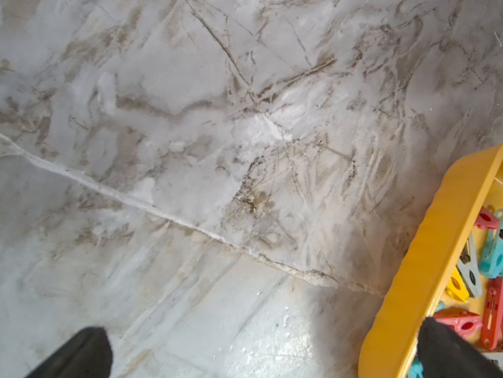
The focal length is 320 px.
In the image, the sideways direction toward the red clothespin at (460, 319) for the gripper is right.
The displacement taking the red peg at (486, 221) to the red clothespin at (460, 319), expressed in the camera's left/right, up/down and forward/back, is 3.6 centimetres left, 7.0 centimetres down and 2.2 centimetres back.
